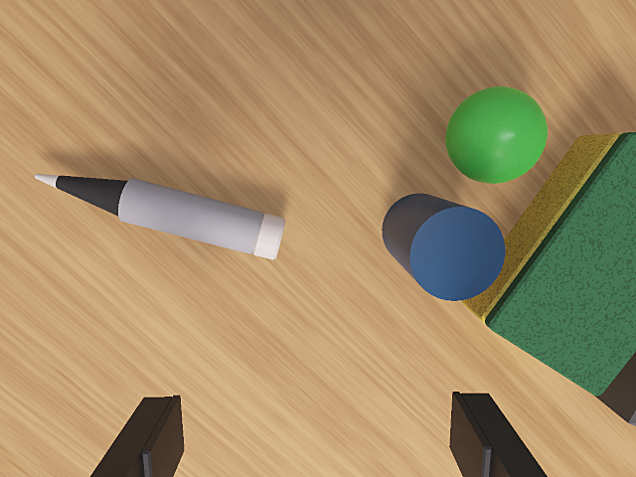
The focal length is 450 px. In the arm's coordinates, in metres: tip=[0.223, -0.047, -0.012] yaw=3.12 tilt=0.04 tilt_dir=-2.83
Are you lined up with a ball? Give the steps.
Ball: at (496, 134)
Where the gripper would land: (310, 341)
Offset right in the picture ≈ 0.062 m
Offset up in the picture ≈ 0.086 m
Picture right, in the arm's axes = (cos(yaw), sin(yaw)) = (cos(3.12), sin(3.12)) = (-1.000, 0.022)
Picture up, in the arm's axes = (-sin(yaw), cos(yaw)) = (-0.022, -1.000)
Move = offset right · picture right + offset up · picture up = 0.062 · (-1.000, 0.022) + 0.086 · (-0.022, -1.000) = (-0.064, -0.085) m
Target = tip + move = (0.223, -0.047) + (-0.064, -0.085) = (0.159, -0.132) m
Distance to move = √((-0.064)² + (-0.085)²) = 0.106 m
Lined up (within 0.02 m)? 0.106 ≥ 0.02, so no
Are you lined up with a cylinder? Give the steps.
Cylinder: at (444, 245)
Where the gripper would land: (310, 341)
Offset right in the picture ≈ 0.041 m
Offset up in the picture ≈ 0.052 m
Picture right, in the arm's axes = (cos(yaw), sin(yaw)) = (cos(3.12), sin(3.12)) = (-1.000, 0.022)
Picture up, in the arm's axes = (-sin(yaw), cos(yaw)) = (-0.022, -1.000)
Move = offset right · picture right + offset up · picture up = 0.041 · (-1.000, 0.022) + 0.052 · (-0.022, -1.000) = (-0.042, -0.051) m
Target = tip + move = (0.223, -0.047) + (-0.042, -0.051) = (0.181, -0.098) m
Distance to move = √((-0.042)² + (-0.051)²) = 0.066 m
Lined up (within 0.02 m)? 0.066 ≥ 0.02, so no
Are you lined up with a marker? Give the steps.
Marker: at (178, 213)
Where the gripper would land: (310, 341)
Offset right in the picture ≈ -0.049 m
Offset up in the picture ≈ 0.059 m
Picture right, in the arm's axes = (cos(yaw), sin(yaw)) = (cos(3.12), sin(3.12)) = (-1.000, 0.022)
Picture up, in the arm's axes = (-sin(yaw), cos(yaw)) = (-0.022, -1.000)
Move = offset right · picture right + offset up · picture up = -0.049 · (-1.000, 0.022) + 0.059 · (-0.022, -1.000) = (0.048, -0.060) m
Target = tip + move = (0.223, -0.047) + (0.048, -0.060) = (0.271, -0.107) m
Distance to move = √(0.048² + (-0.060)²) = 0.077 m
Lined up (within 0.02 m)? 0.077 ≥ 0.02, so no
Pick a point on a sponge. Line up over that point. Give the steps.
Sponge: at (573, 266)
Where the gripper would land: (310, 341)
Offset right in the picture ≈ 0.095 m
Offset up in the picture ≈ 0.040 m
Picture right, in the arm's axes = (cos(yaw), sin(yaw)) = (cos(3.12), sin(3.12)) = (-1.000, 0.022)
Picture up, in the arm's axes = (-sin(yaw), cos(yaw)) = (-0.022, -1.000)
Move = offset right · picture right + offset up · picture up = 0.095 · (-1.000, 0.022) + 0.040 · (-0.022, -1.000) = (-0.096, -0.038) m
Target = tip + move = (0.223, -0.047) + (-0.096, -0.038) = (0.127, -0.085) m
Distance to move = √((-0.096)² + (-0.038)²) = 0.103 m
Lined up before the move (within 0.02 m)? 0.103 ≥ 0.02, so no
